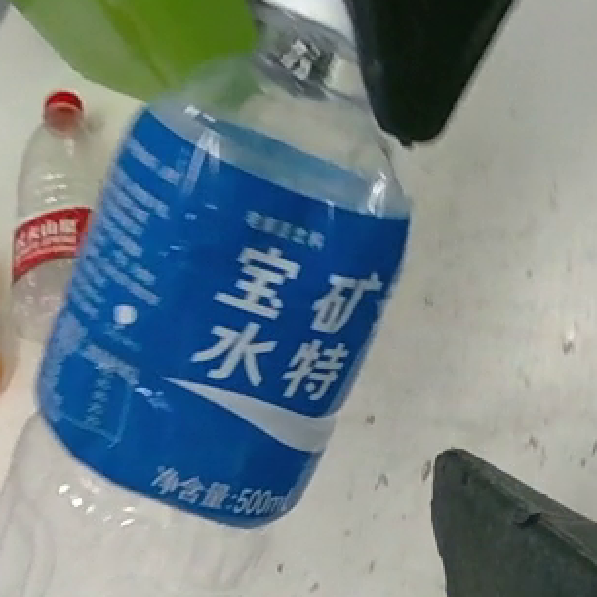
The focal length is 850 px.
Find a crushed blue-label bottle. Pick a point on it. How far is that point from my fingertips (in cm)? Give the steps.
Where the fingertips would meet: pixel (178, 463), depth ≈ 14.9 cm
Crushed blue-label bottle: pixel (233, 279), depth ≈ 14.7 cm
Forward = object depth − fingertip depth = 14.7 − 14.9 = -0.2 cm
Right of the fingertips ≈ 0.9 cm
Down from the fingertips ≈ -3.2 cm
Straight-line distance = √(forward² + right² + down²) = √((-0.2)² + 0.9² + (-3.2)²) = 3.3 cm
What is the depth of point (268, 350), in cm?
15.2
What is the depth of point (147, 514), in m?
0.17
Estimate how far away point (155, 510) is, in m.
0.17
